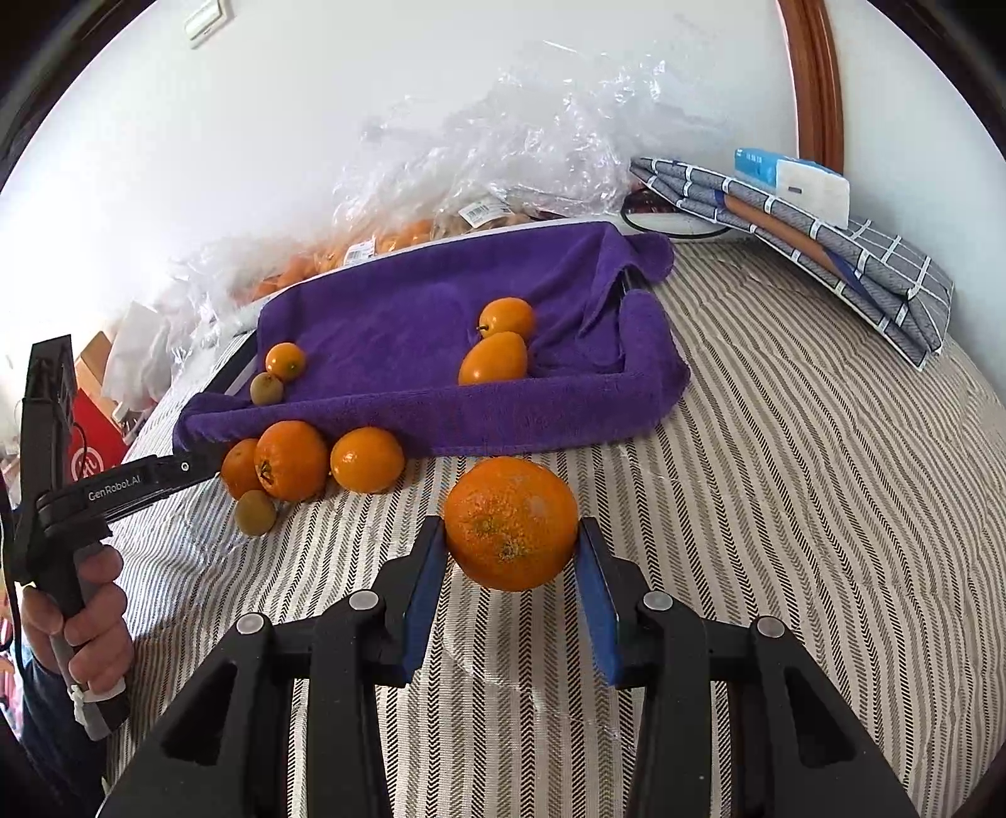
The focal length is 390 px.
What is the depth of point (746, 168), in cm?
30.6
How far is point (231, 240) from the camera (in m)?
0.359
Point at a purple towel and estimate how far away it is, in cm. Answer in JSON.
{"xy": [385, 330], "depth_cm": 28.8}
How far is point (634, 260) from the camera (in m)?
0.237
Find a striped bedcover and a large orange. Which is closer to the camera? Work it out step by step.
Striped bedcover: pixel (822, 484), depth ≈ 12.9 cm
Large orange: pixel (511, 521), depth ≈ 10.5 cm
Depths: 10.5 < 12.9
Closer: large orange
